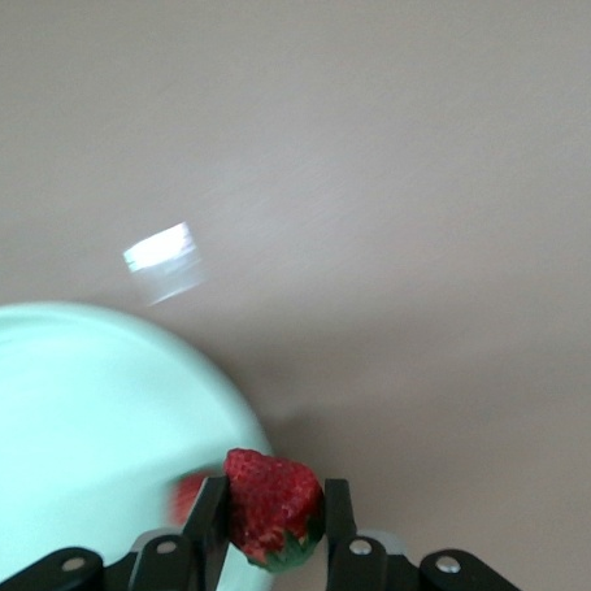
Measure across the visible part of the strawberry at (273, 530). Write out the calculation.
Real size ≈ 3.2 cm
Opposite edges: (273, 457), (273, 572)
Size in the image = 572 - 457 = 115 px
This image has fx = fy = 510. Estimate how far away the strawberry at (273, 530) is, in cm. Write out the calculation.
Distance = focal length × real size / size in the image = 510 × 3.2 / 115 = 14.2 cm
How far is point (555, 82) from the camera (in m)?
0.25
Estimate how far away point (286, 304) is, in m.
0.24
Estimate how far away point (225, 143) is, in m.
0.24
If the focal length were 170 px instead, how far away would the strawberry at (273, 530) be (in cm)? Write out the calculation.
Distance = focal length × real size / size in the image = 170 × 3.2 / 115 = 4.7 cm
